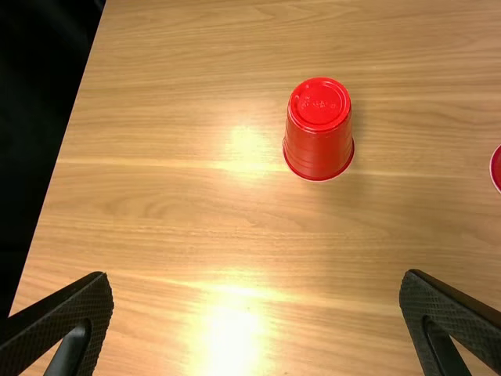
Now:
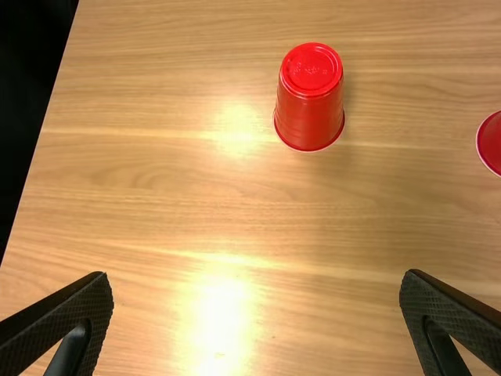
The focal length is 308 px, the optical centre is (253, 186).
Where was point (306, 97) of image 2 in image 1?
[314, 131]
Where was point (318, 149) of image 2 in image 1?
[327, 178]
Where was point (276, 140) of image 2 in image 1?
[286, 170]
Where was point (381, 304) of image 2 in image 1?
[397, 339]
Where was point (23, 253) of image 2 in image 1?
[37, 283]
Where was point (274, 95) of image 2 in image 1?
[283, 125]
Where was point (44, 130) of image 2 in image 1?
[59, 160]
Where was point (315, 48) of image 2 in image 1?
[323, 82]
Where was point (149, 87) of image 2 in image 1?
[161, 118]
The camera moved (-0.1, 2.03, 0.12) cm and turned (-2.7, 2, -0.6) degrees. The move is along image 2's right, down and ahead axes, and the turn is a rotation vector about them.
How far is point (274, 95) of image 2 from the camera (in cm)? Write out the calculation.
Same point in image 1: (283, 125)
Lens distortion: small
Without the rotation = (283, 125) rotated by (2.7, -2, 0.6) degrees = (273, 110)
Parallax in y = 110 - 95 = 15 px
Pixels from centre = 110 - 186 = -76 px
Depth = (focal length * move down - pixels from centre * move ahead) / parallax = (308 * 2.03 - (-76) * 0.12) / 15 = (625.24 - (-9.12)) / 15 = 634.36 / 15 = 42.3 cm
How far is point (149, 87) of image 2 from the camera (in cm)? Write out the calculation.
Same point in image 1: (161, 118)
Lens distortion: small
Without the rotation = (161, 118) rotated by (2.7, -2, 0.6) degrees = (149, 101)
Parallax in y = 101 - 87 = 14 px
Pixels from centre = 101 - 186 = -85 px
Depth = (focal length * move down - pixels from centre * move ahead) / parallax = (308 * 2.03 - (-85) * 0.12) / 14 = (625.24 - (-10.2)) / 14 = 635.44 / 14 = 45.4 cm
